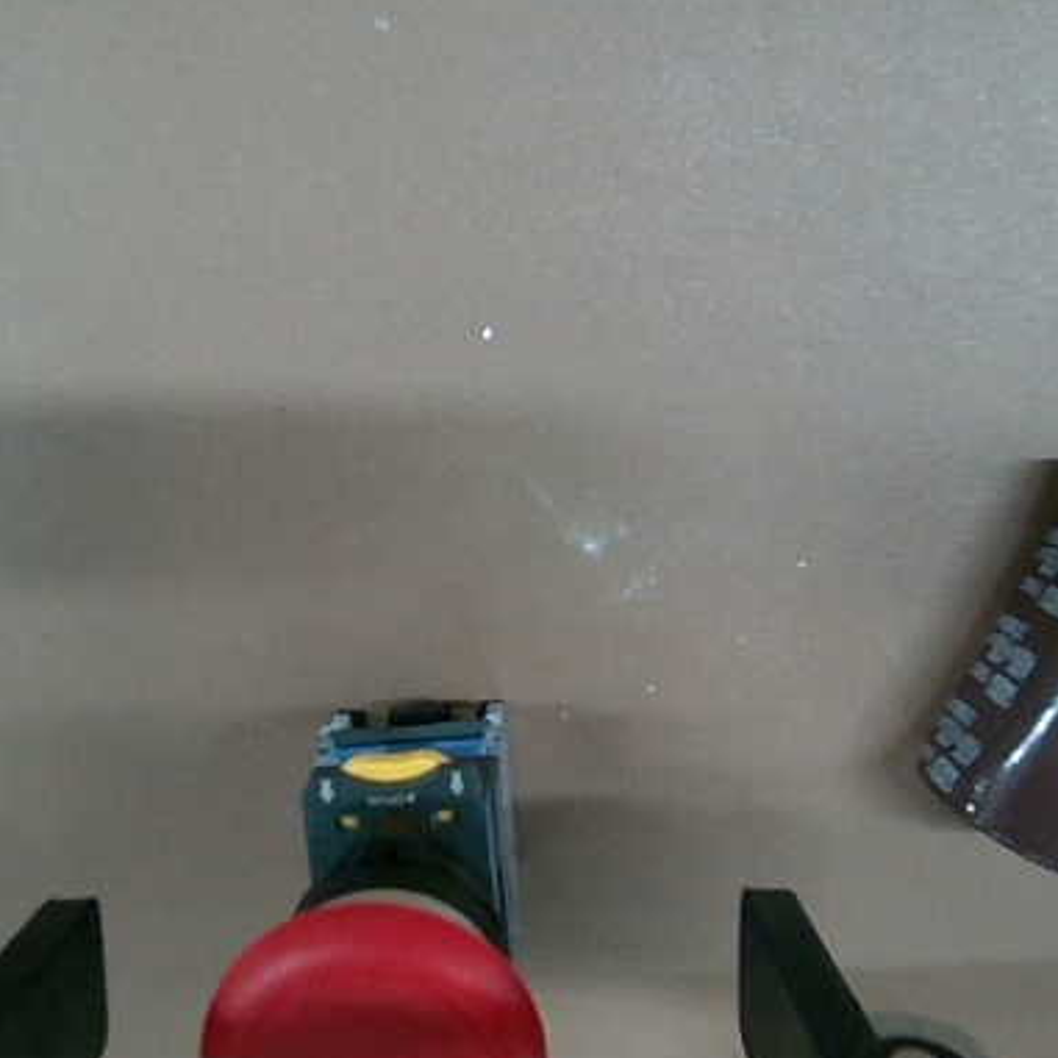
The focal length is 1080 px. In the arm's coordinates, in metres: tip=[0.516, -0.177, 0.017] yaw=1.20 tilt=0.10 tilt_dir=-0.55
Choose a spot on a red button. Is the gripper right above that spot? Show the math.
Red button: pixel (370, 1034)
Going straight down, the gripper lands at: (427, 918)
Gap right in the picture ≈ -0.002 m
Gap up in the picture ≈ 0.016 m, after correcting for the viewing angle (in raw pixels, the point is below the landing spot)
Picture right, in the arm's axes = (cos(yaw), sin(yaw)) = (cos(1.20), sin(1.20)) = (0.362, 0.932)
Picture up, in the arm's axes = (-sin(yaw), cos(yaw)) = (-0.932, 0.362)
Move = gap right × picture right + gap up × picture up = -0.002 × (0.362, 0.932) + 0.016 × (-0.932, 0.362) = (-0.016, 0.004) m
Goal = tip + move = (0.516, -0.177) + (-0.016, 0.004) = (0.500, -0.173) m
Length of the move = √((-0.016)² + 0.004²) = 0.016 m
Lined up (within 0.02 m)? 0.016 < 0.02, so yes
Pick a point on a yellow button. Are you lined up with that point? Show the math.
Yellow button: pixel (409, 765)
Going straight down, the gripper lands at: (427, 918)
Gap right in the picture ≈ -0.001 m
Gap up in the picture ≈ 0.028 m
Picture right, in the arm's axes = (cos(yaw), sin(yaw)) = (cos(1.20), sin(1.20)) = (0.362, 0.932)
Picture up, in the arm's axes = (-sin(yaw), cos(yaw)) = (-0.932, 0.362)
Move = gap right × picture right + gap up × picture up = -0.001 × (0.362, 0.932) + 0.028 × (-0.932, 0.362) = (-0.026, 0.009) m
Goal = tip + move = (0.516, -0.177) + (-0.026, 0.009) = (0.490, -0.168) m
Length of the move = √((-0.026)² + 0.009²) = 0.028 m
Lined up (within 0.02 m)? 0.028 ≥ 0.02, so no
